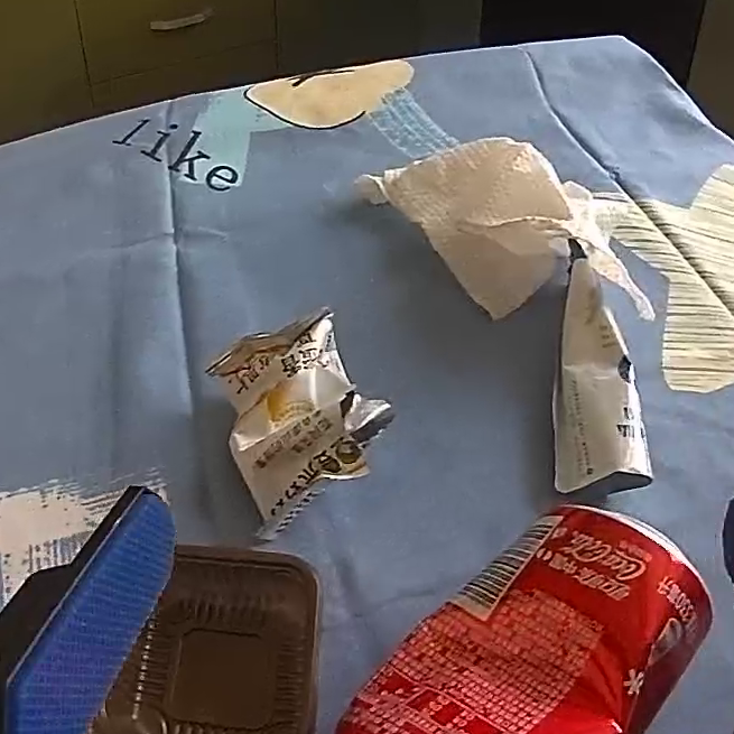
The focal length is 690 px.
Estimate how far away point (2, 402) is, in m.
0.263
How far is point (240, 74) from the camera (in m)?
1.538
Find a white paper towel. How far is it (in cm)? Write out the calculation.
Position in the image: (503, 215)
Edge pixels: (466, 289), (567, 183)
Apparent size = √((567 - 466)² + (289 - 183)²) = 146 px
Real size ≈ 7.0 cm
Depth = focal length × real size / apparent size = 690 × 7.0 / 146 = 33.1 cm
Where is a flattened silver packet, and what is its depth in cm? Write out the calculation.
Position in the image: (598, 400)
Edge pixels: (556, 376), (633, 374)
Apparent size = √((633 - 556)² + (376 - 374)²) = 77 px
Real size ≈ 3.2 cm
Depth = focal length × real size / apparent size = 690 × 3.2 / 77 = 28.7 cm
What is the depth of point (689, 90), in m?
1.057
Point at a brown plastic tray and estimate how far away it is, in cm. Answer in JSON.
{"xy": [223, 675], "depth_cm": 19.3}
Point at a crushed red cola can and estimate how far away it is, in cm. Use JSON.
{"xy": [526, 703], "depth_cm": 14.9}
